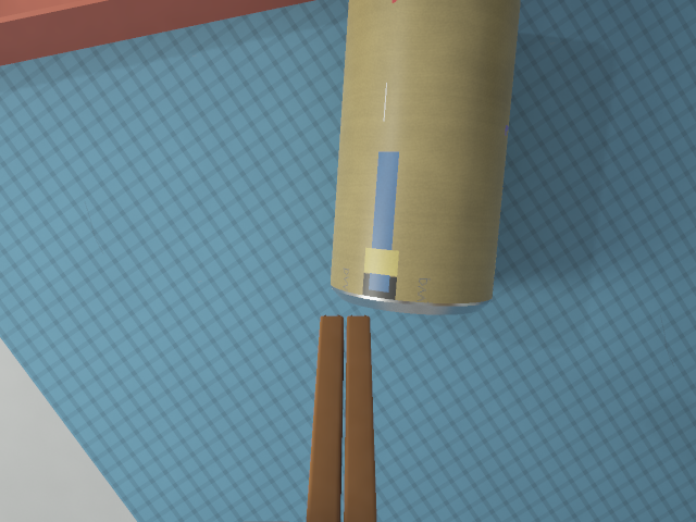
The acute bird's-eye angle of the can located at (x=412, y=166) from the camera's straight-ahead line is 3°.
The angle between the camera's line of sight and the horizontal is 84°.
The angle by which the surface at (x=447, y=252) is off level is 13°.
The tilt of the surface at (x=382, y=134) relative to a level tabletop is 32°.
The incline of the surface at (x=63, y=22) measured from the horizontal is 90°.
